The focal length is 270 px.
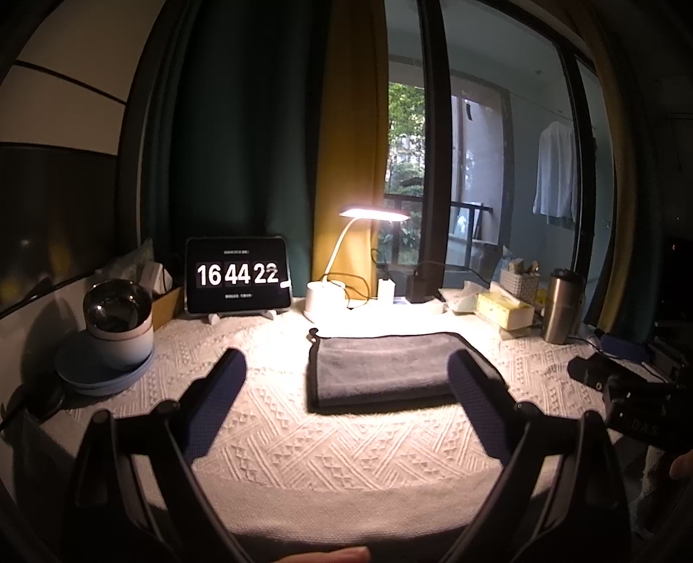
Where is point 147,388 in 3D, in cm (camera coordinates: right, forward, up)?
(-28.4, 27.9, -15.6)

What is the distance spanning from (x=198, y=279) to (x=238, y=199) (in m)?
0.218

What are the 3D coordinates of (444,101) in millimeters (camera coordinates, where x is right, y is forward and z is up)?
(316, 666, 565)

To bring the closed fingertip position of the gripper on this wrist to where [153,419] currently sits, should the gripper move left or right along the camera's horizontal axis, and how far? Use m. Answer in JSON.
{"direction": "left", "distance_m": 0.059}

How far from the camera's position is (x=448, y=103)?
66.7cm

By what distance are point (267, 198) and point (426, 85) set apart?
645mm

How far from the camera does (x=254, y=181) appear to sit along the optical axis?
59.0 centimetres

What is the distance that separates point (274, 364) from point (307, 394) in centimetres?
8.9

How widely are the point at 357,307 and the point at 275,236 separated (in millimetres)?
272

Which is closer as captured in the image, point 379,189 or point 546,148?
point 379,189

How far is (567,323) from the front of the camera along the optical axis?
43.1 cm

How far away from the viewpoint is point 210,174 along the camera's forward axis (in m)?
0.560

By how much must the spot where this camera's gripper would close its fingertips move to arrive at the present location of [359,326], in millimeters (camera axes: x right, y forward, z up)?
(32, 439, -68)

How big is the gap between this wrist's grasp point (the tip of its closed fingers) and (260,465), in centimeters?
19.5

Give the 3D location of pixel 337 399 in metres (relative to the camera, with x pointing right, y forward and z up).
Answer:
(-0.010, 0.317, -0.154)

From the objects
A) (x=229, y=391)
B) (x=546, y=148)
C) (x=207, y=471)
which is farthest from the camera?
(x=546, y=148)

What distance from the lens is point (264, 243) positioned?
0.619 meters

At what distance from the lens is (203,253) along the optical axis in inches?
21.58

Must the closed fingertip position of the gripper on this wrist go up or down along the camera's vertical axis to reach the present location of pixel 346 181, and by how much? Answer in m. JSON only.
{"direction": "up", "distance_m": 0.261}

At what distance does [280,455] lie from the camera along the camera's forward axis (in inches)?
9.05

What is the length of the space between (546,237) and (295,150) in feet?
7.584

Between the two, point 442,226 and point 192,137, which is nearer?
point 192,137

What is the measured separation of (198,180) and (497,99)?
2.765 meters

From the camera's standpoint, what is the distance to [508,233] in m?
2.169

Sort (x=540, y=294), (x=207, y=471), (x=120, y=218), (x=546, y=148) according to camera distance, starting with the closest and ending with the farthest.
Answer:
(x=207, y=471) → (x=120, y=218) → (x=540, y=294) → (x=546, y=148)

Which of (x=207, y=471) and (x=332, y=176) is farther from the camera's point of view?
(x=332, y=176)

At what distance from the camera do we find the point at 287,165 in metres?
0.578
